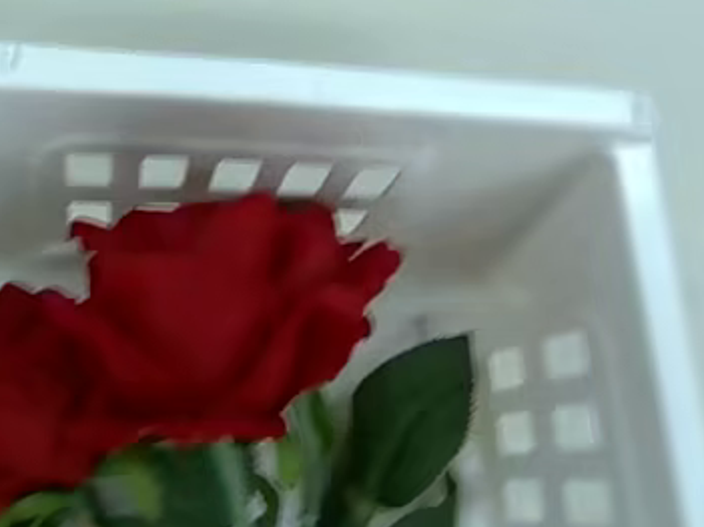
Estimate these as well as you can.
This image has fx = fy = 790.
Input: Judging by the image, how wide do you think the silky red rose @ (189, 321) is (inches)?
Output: approx. 3.3 inches
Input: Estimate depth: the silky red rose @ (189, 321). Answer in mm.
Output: approx. 217 millimeters
